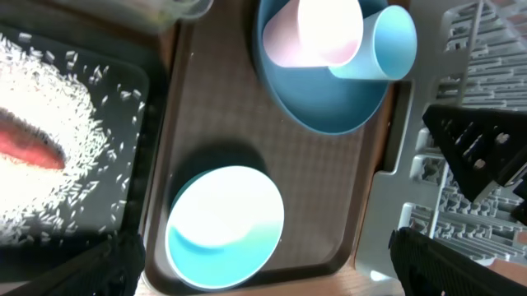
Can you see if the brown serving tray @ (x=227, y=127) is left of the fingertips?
Yep
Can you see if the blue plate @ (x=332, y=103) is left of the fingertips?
Nope
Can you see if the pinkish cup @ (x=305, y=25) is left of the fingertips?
Nope
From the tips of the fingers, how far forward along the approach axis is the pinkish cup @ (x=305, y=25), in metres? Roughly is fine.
0.18 metres
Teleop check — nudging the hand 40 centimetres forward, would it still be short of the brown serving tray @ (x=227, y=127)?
Nope
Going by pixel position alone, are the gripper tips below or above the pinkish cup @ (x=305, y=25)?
Below
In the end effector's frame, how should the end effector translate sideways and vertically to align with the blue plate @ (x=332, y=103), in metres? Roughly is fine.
0.09 metres right; 0.03 metres down
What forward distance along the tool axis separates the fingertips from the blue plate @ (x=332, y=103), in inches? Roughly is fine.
11 inches
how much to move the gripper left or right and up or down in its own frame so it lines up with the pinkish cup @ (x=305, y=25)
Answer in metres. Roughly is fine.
0.03 metres right; 0.07 metres up
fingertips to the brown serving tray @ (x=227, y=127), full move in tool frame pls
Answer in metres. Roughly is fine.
0.04 metres left; 0.04 metres down; 0.20 metres forward
